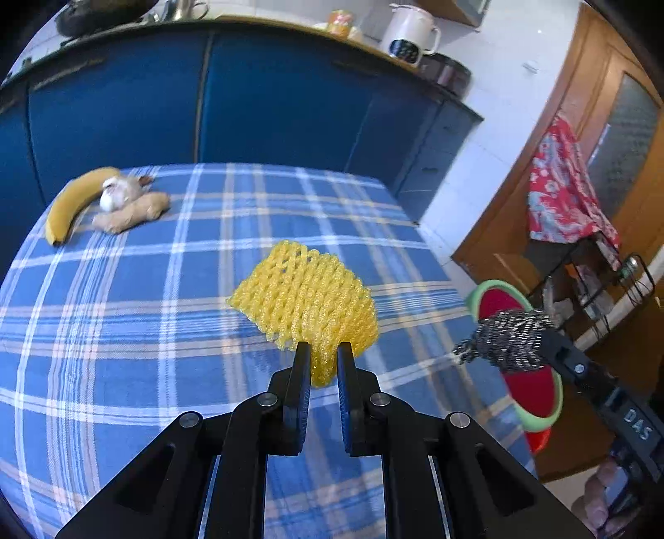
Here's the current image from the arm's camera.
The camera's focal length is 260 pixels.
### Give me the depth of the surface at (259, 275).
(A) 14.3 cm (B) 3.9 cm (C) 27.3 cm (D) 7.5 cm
(A) 14.3 cm

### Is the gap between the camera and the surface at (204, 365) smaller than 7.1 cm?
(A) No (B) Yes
(A) No

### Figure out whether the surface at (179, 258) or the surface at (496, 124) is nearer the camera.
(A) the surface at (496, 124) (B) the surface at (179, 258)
(B) the surface at (179, 258)

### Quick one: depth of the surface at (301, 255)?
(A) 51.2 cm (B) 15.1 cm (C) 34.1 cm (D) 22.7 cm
(B) 15.1 cm

